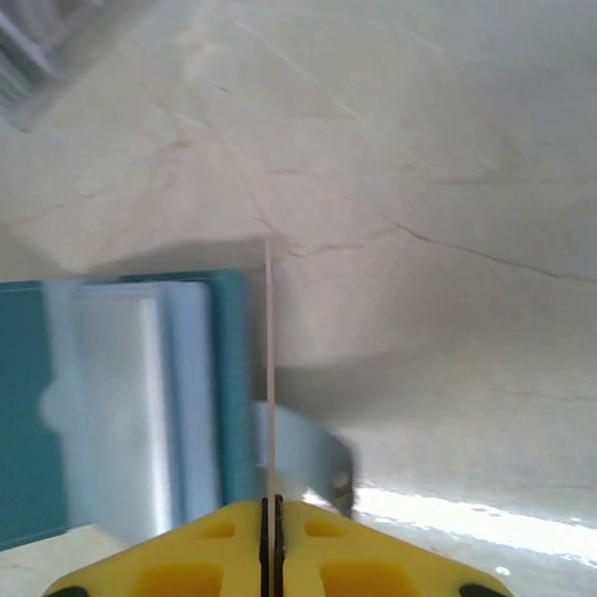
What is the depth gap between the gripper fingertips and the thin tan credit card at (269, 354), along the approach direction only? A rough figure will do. ~4 in
